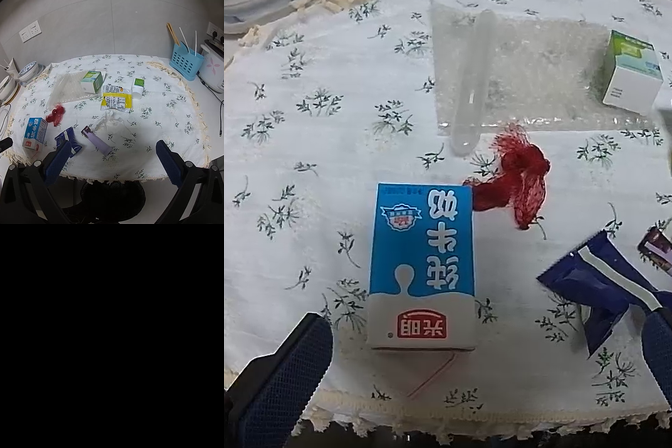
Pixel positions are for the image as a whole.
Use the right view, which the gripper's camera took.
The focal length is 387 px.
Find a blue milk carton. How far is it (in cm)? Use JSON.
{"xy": [423, 268], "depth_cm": 23.4}
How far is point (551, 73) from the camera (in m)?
0.372
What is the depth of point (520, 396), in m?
0.240
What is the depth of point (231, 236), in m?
0.266
